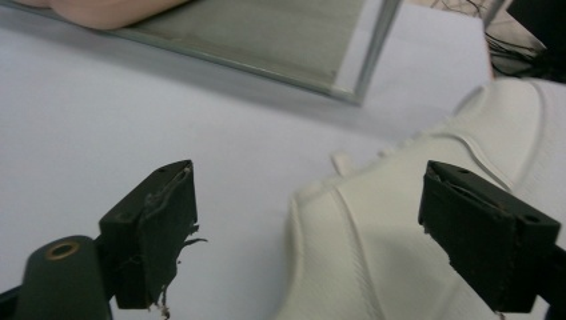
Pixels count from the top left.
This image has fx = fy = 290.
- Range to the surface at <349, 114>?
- 28 cm.
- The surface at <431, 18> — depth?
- 40 cm.
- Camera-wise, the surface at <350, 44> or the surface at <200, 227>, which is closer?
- The surface at <200, 227>.
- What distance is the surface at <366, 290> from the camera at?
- 11 cm.
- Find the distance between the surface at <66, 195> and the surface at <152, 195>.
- 19 cm.
